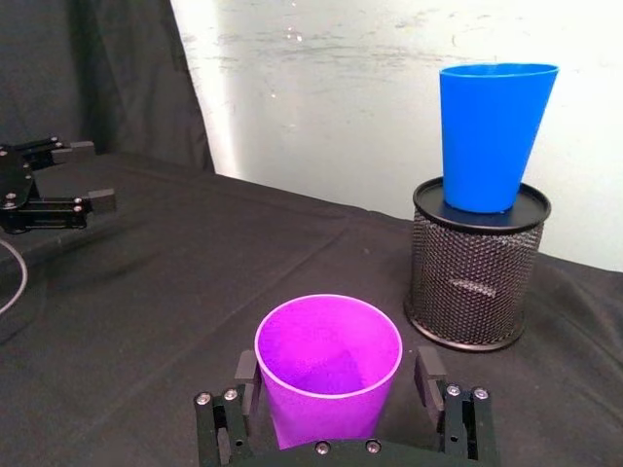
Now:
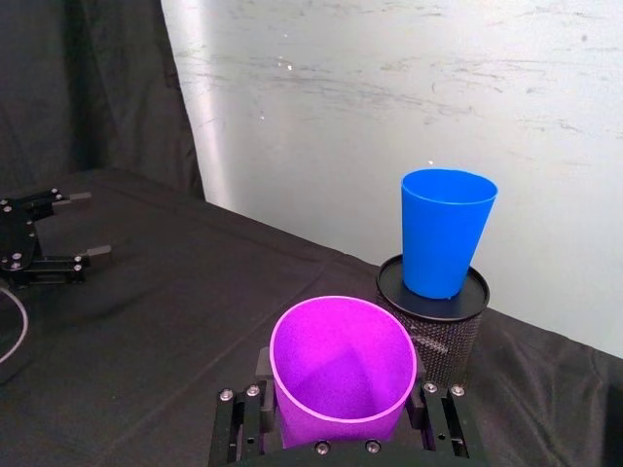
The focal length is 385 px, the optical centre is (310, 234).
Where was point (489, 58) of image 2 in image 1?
out of view
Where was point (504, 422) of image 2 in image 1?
[575, 361]
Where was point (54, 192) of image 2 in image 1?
[53, 140]
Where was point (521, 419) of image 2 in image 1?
[594, 357]
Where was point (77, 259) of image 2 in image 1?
[77, 200]
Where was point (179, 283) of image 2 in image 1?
[192, 245]
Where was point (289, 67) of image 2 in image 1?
[299, 38]
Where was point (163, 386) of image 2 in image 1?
[175, 339]
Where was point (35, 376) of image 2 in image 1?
[37, 334]
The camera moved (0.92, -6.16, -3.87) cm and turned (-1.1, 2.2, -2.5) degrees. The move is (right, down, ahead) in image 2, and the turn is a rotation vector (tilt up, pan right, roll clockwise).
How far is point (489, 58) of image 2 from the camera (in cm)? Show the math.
Match in image 1: out of view, so can't triangulate
Depth by eye ~ 57.9 cm
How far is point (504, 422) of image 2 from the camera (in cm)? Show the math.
Match in image 1: (575, 361)
Lens distortion: small
With the camera's turn undone = (575, 361) rotated by (1.1, -2.2, 2.5) degrees = (547, 361)
Disparity in y = 361 - 422 = -61 px
Pixels from centre = 361 - 234 = 127 px
Depth = (focal length * move down - pixels from centre * move ahead) / disparity = (385 * (-6.16) - 127 * (-3.87)) / (-61) = (-2371.6 - (-491.49)) / (-61) = -1880.11 / (-61) = 30.8 cm
